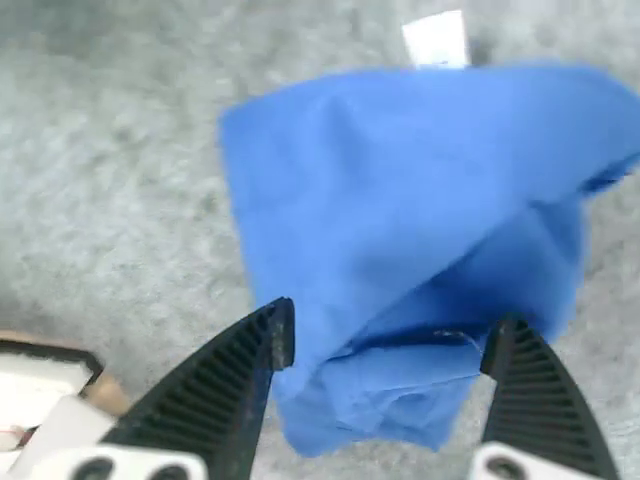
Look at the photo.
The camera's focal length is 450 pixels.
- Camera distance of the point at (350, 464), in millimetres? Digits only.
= 281
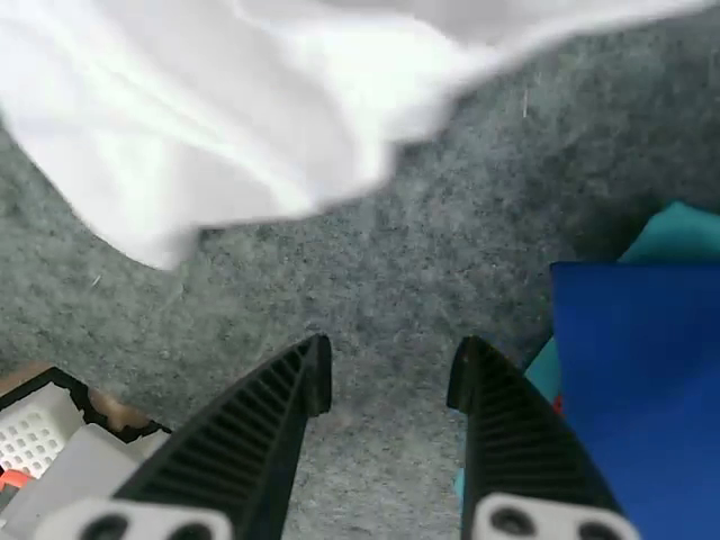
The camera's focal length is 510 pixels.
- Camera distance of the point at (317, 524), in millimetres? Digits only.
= 273
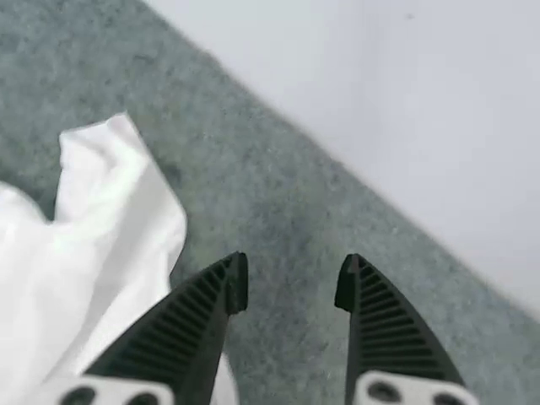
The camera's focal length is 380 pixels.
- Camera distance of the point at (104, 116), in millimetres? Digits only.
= 235
